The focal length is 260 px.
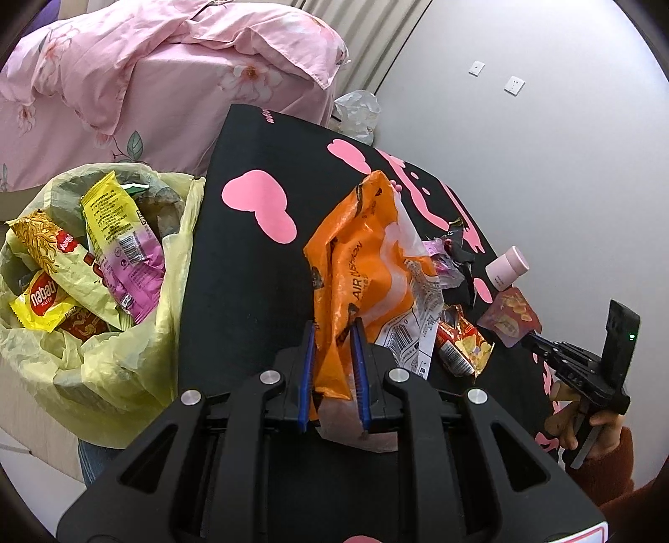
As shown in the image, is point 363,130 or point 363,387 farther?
point 363,130

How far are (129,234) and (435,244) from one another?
302 millimetres

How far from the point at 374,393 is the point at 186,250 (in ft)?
0.472

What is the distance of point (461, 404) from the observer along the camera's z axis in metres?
0.064

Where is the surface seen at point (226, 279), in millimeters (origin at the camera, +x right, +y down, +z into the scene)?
(-65, 8, 151)

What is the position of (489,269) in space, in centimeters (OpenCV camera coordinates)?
(26.7, 0.5, 37.4)

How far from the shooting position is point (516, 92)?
65.9 cm

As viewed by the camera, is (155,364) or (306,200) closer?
(155,364)

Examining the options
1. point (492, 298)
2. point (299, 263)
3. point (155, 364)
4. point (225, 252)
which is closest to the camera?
point (155, 364)

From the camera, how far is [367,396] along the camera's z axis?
0.233ft

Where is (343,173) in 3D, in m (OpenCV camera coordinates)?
(0.015, -0.120, 0.318)

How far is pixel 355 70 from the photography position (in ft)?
5.528

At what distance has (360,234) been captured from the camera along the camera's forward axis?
0.129 m

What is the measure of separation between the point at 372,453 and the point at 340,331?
0.300ft

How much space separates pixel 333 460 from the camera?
113 mm

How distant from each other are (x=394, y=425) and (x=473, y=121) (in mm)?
1292

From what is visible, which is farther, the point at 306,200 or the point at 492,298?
the point at 492,298

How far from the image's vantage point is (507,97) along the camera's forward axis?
0.710 metres

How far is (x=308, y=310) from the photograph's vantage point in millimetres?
169

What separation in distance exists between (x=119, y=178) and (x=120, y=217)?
0.216 ft

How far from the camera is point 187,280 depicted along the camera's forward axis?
14.2 cm

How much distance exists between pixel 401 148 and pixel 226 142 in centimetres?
148.0

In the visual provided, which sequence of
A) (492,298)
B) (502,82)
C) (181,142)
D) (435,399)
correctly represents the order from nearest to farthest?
(435,399), (492,298), (181,142), (502,82)
